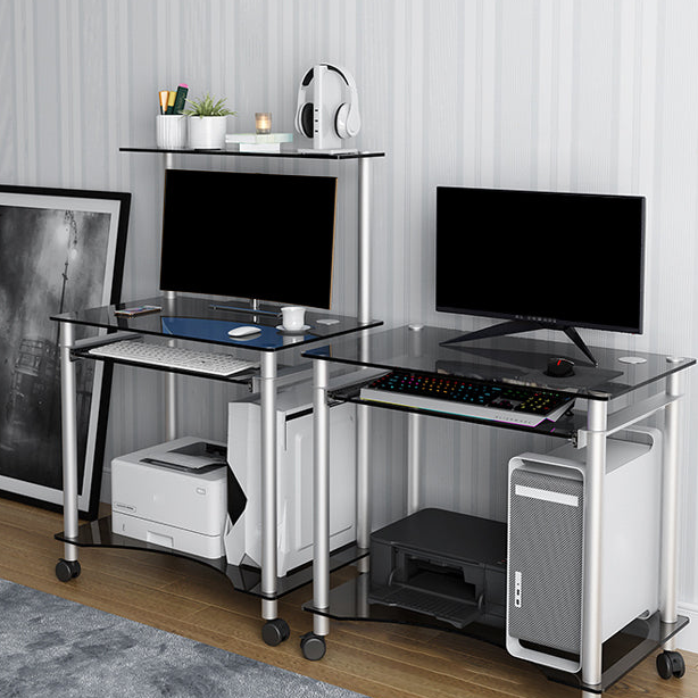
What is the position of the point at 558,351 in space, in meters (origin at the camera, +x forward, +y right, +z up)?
(3.20, 0.57, -0.01)

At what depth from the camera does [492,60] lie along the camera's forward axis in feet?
11.0

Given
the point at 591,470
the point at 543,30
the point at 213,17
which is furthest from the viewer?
the point at 213,17

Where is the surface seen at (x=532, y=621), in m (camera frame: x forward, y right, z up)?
(2.90, 0.45, -0.67)

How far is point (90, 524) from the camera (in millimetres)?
3923

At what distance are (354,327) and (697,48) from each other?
1.23m

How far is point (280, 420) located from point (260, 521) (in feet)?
1.02

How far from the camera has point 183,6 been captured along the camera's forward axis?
398cm

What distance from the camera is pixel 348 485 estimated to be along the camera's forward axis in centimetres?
364

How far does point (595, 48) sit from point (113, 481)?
1975 mm

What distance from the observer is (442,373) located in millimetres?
2947

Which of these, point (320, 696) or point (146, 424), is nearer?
point (320, 696)

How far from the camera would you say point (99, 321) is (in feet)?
11.9

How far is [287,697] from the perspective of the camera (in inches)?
118

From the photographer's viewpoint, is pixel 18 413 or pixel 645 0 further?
pixel 18 413

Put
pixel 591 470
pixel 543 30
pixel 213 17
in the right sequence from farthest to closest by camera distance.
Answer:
pixel 213 17 → pixel 543 30 → pixel 591 470

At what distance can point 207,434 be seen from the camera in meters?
4.20

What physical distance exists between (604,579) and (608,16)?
147cm

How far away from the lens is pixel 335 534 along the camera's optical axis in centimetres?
362

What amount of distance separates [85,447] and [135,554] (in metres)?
0.53

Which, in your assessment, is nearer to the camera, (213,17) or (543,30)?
(543,30)

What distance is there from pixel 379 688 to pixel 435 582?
36 centimetres

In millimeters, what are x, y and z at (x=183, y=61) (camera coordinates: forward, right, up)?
(4026, -561, 973)
